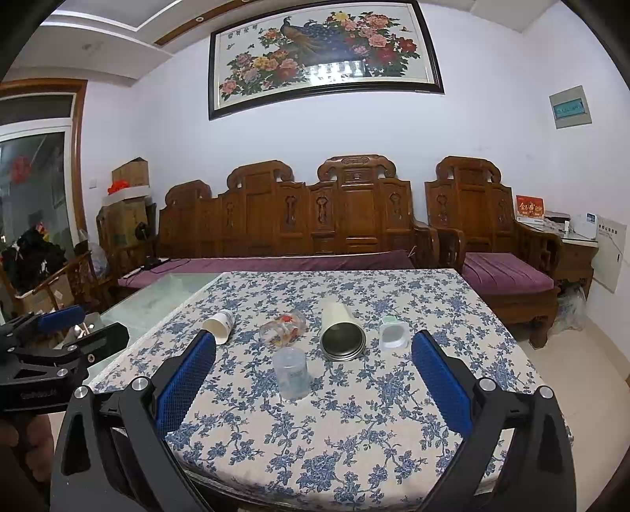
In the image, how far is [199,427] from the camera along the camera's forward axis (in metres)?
0.30

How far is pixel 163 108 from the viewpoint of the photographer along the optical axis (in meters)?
1.65

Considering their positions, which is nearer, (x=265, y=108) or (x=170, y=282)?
(x=170, y=282)

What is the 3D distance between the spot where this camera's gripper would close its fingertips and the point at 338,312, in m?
0.39

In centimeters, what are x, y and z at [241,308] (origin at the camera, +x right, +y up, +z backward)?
(-22.3, -13.4, -71.9)

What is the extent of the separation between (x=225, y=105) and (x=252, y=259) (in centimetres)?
127.7

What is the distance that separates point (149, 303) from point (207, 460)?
757 millimetres

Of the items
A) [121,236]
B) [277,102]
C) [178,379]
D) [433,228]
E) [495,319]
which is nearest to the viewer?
[178,379]

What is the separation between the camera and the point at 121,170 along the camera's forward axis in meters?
1.66

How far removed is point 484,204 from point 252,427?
69.53 inches

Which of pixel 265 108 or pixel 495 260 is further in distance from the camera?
pixel 265 108

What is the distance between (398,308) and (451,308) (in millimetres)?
155

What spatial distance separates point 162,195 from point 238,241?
3.319ft

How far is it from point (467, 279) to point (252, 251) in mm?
1381

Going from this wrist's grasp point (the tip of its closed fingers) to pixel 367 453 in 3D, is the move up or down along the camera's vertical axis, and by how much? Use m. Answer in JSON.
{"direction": "down", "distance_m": 0.226}

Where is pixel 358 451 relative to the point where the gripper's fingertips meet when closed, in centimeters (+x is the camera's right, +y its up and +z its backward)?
(6.2, -22.6, -13.5)

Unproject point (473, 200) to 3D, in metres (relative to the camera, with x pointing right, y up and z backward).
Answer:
(1.088, 0.444, -1.348)

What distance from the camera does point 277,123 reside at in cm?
154.0

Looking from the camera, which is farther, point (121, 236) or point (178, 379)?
point (121, 236)

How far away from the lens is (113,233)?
157.3 cm

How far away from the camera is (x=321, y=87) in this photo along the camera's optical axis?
1389 millimetres

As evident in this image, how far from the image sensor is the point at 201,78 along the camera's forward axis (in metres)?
1.50

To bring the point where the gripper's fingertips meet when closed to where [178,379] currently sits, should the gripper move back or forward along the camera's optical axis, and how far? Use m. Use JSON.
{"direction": "back", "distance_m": 0.055}

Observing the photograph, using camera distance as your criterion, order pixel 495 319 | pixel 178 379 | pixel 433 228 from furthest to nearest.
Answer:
pixel 433 228, pixel 495 319, pixel 178 379

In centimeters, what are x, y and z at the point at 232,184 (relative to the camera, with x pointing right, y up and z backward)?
(-61.7, 62.0, -171.2)

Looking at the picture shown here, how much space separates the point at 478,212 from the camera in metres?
1.35

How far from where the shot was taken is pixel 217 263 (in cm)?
158.7
